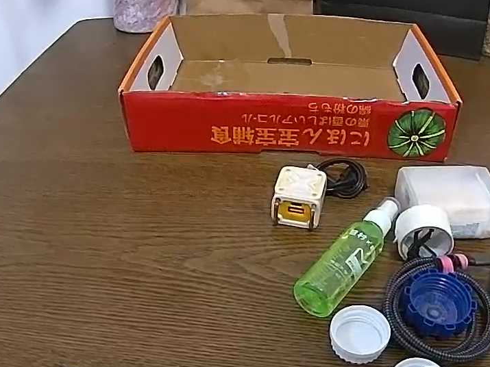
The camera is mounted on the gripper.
From the camera's angle, does the cream cube charger head right if it's pushed at the blue cap @ (x=434, y=304)?
[A] yes
[B] no
A
If objects were handed over in order from the top of the image to the bottom, which of the green bottle @ (x=342, y=266) or the cream cube charger would be handed over last?
[A] the cream cube charger
[B] the green bottle
B
Is pulling the blue cap @ (x=434, y=304) to the right in the photo a way to move it away from the green bottle @ (x=342, y=266)?
[A] no
[B] yes
B
